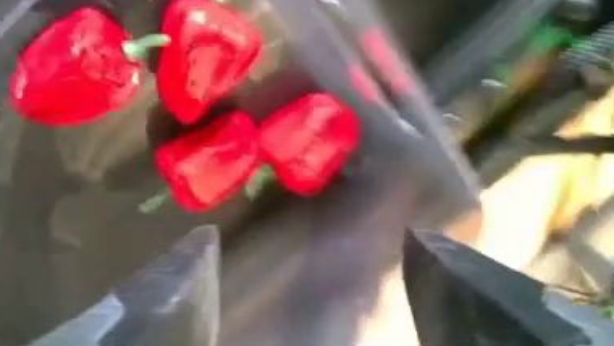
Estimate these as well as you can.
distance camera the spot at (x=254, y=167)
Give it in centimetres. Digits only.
19.0
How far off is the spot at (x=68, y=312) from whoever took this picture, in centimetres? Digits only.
21.8
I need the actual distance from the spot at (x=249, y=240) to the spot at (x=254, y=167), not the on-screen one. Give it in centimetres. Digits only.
4.4
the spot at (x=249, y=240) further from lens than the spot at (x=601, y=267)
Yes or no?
no
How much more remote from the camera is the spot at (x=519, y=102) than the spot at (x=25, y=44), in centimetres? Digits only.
7.7
